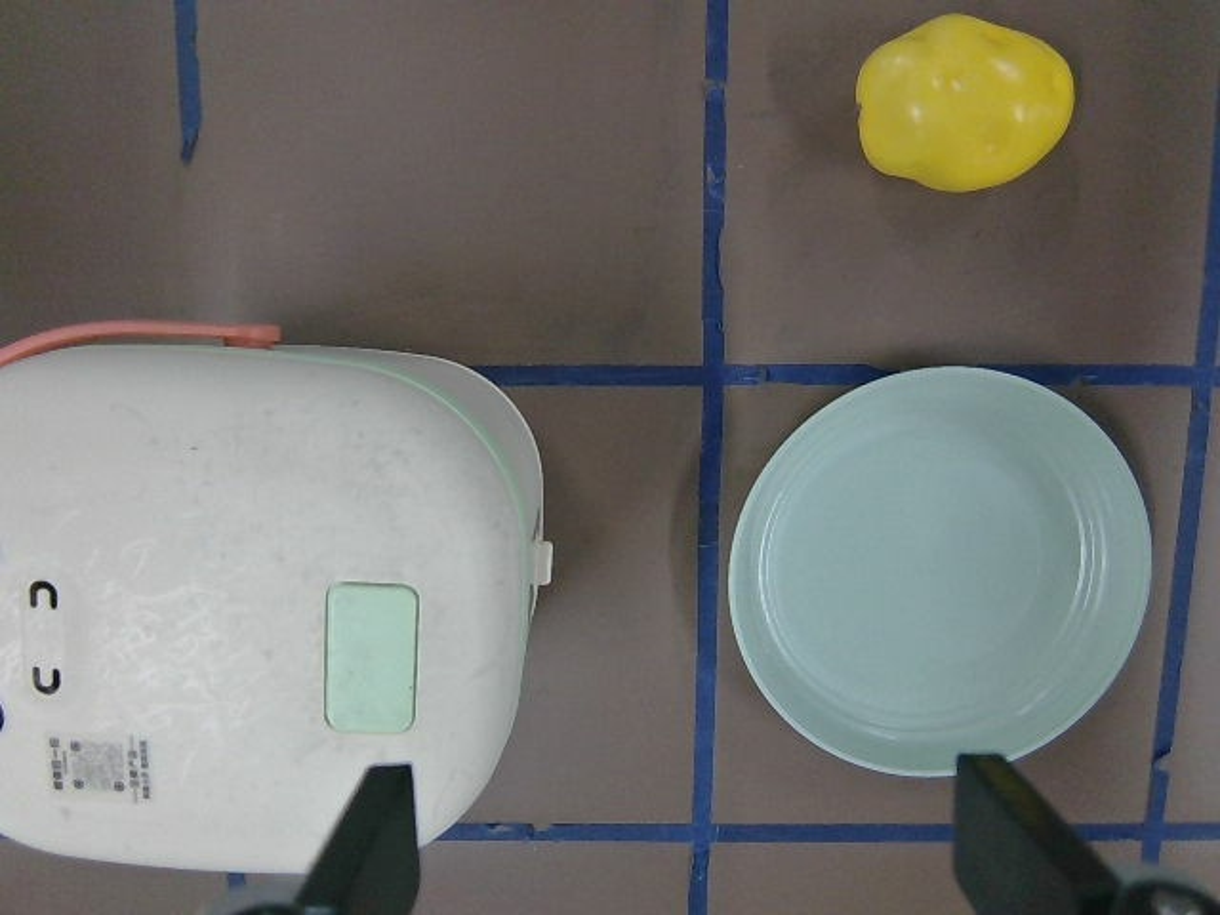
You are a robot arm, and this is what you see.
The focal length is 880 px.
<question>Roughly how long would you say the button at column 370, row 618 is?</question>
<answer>~4.5 centimetres.</answer>
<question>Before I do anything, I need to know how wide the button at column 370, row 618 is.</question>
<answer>~2.6 centimetres.</answer>
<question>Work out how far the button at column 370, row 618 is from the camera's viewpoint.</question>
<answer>~25.3 centimetres.</answer>
